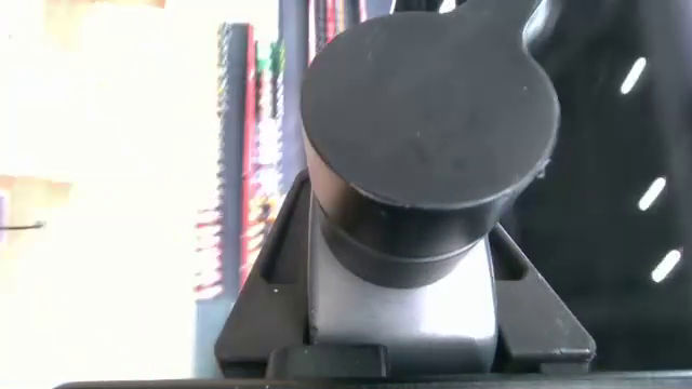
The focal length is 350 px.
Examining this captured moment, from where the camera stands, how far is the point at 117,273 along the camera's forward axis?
65.6 centimetres

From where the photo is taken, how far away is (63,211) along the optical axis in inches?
26.11

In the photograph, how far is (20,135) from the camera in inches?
22.68

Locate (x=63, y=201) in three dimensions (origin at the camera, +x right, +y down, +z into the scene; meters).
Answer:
(-0.536, 0.016, 0.667)

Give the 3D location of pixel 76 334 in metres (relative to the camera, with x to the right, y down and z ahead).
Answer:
(-0.481, 0.255, 0.627)

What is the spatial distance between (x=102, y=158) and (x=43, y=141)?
0.093m

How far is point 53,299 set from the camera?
632 millimetres

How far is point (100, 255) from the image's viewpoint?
0.658m

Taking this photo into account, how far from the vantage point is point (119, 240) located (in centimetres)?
66.8

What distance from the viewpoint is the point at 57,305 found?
0.631 m

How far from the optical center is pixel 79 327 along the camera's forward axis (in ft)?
2.067

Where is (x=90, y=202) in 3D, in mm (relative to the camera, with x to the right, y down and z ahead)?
(-489, 18, 674)

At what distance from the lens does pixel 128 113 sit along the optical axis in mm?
720
